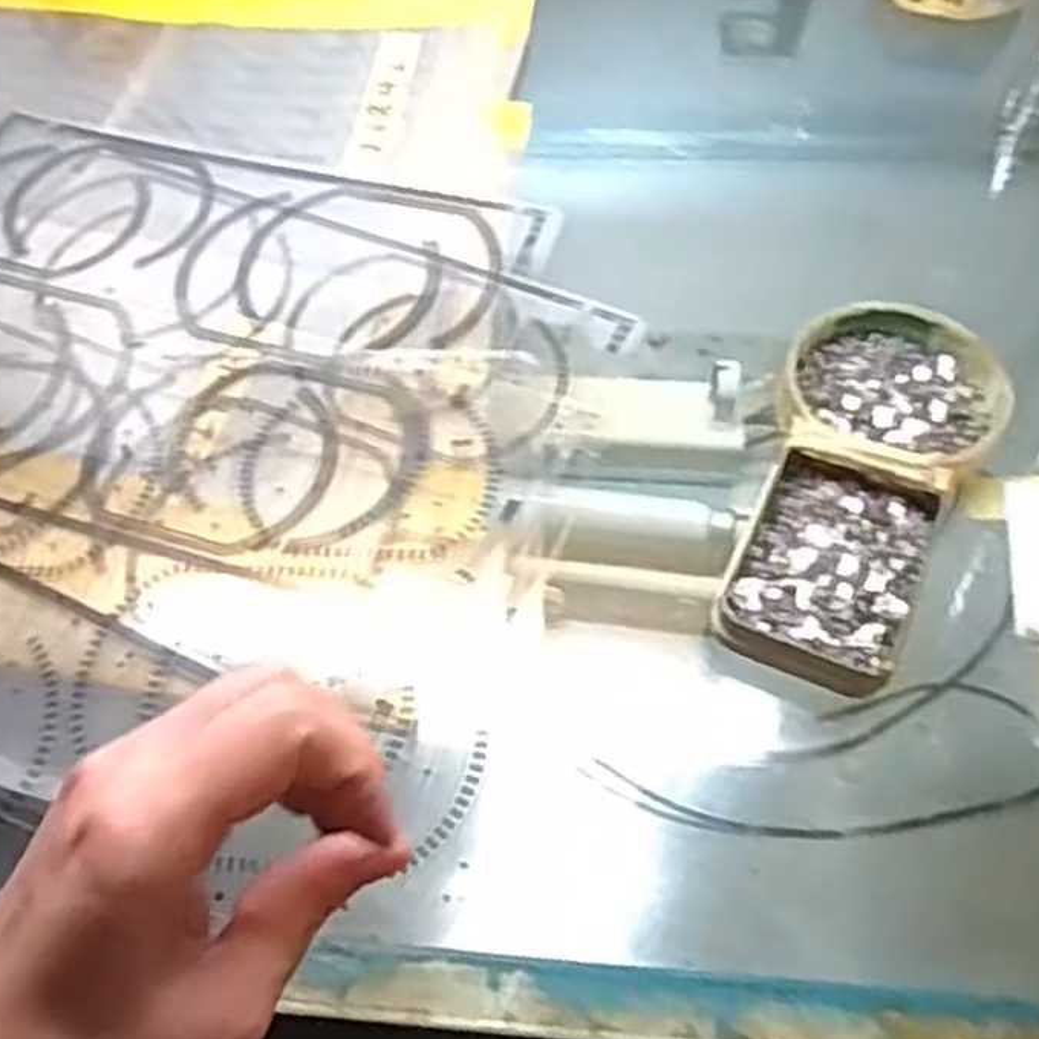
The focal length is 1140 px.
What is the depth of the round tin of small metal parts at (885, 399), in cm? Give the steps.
Edge pixels: (787, 359), (1013, 410)
Physical span ≈ 9.1 cm
Span in pixels = √((1013 - 787)² + (410 - 359)²) = 232 px
Distance = focal length · physical span / span in pixels = 1140 · 9.1 / 232 = 44.7 cm
